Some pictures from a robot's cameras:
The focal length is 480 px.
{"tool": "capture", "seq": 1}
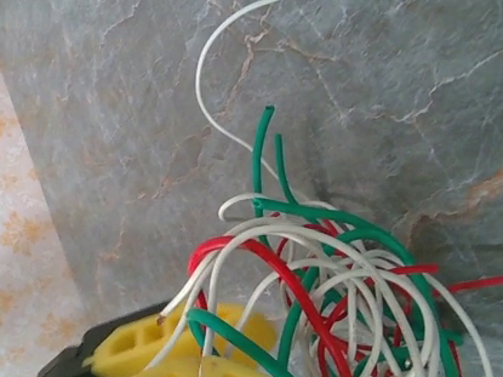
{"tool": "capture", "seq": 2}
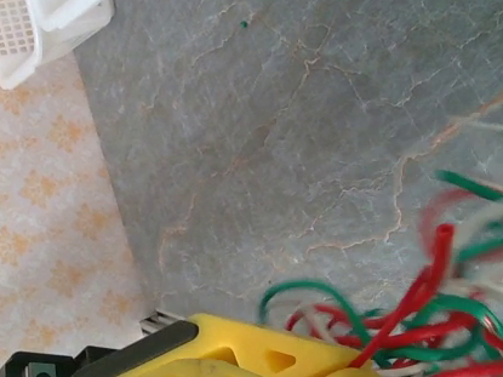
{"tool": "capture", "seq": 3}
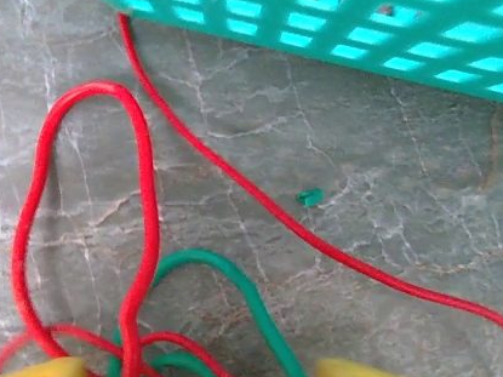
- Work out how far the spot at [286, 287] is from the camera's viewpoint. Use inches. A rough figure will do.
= 4
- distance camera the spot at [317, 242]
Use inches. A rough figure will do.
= 4
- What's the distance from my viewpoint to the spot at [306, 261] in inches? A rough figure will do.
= 4
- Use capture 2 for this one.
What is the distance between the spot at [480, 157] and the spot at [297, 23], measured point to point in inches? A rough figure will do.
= 6
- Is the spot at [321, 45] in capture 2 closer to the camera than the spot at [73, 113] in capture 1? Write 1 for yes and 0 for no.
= 1
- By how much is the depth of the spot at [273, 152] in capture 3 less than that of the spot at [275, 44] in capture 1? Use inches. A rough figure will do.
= 3
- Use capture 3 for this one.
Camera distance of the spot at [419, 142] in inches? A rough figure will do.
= 5
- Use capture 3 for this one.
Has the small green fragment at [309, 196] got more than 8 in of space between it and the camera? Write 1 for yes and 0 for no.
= 0
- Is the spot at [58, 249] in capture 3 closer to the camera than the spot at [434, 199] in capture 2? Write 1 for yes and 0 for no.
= 1
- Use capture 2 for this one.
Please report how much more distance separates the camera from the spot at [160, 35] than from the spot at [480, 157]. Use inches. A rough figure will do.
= 8
